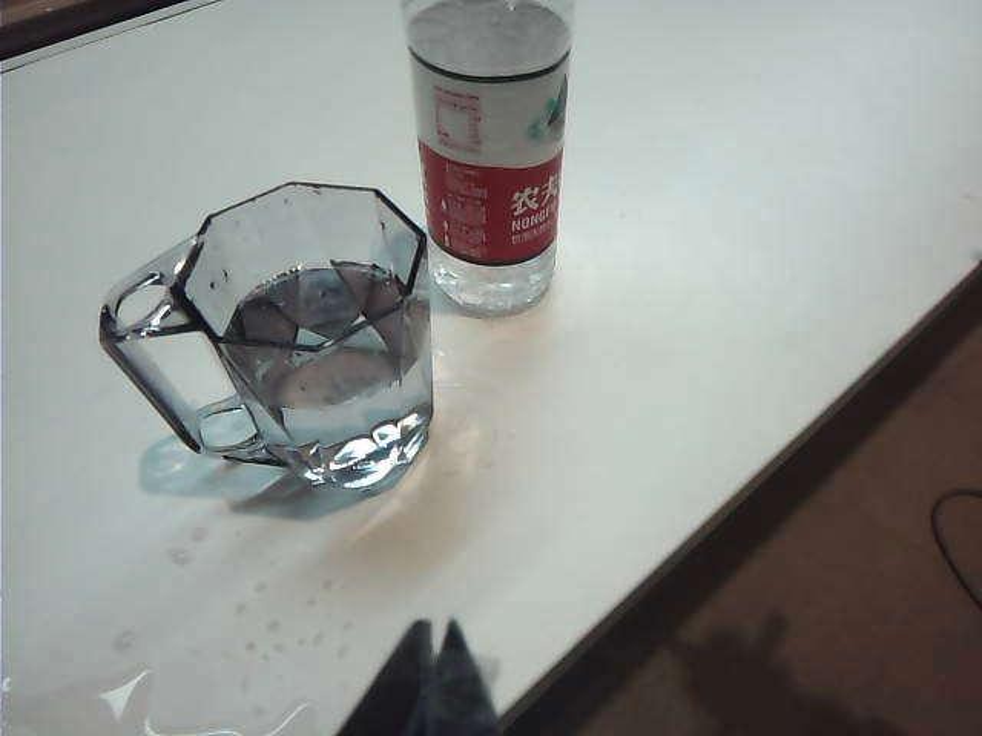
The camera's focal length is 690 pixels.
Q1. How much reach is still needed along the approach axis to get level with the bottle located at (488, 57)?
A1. The remaining forward travel before the fingers are even with the bottle located at (488, 57) is 221 mm.

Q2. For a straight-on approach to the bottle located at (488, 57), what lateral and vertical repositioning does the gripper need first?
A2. In the wrist camera view, aligning the jaws with the bottle located at (488, 57) takes a move of 1 mm right and 55 mm up.

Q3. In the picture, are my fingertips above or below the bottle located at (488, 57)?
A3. In the picture, the fingertips are below the bottle located at (488, 57).

